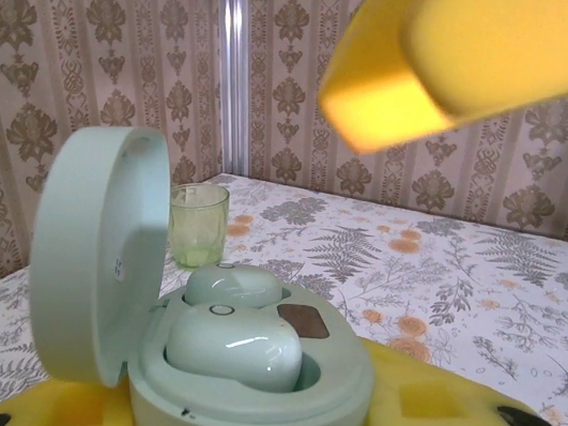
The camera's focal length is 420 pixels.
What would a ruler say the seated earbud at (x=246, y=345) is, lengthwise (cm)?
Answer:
2.0cm.
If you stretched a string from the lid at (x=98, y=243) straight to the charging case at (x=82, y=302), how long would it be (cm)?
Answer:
0.7cm.
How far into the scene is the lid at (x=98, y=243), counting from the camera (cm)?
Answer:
4.9cm.
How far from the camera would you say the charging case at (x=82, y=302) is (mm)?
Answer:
48mm.
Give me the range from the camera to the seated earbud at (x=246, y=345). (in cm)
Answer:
6.0cm.
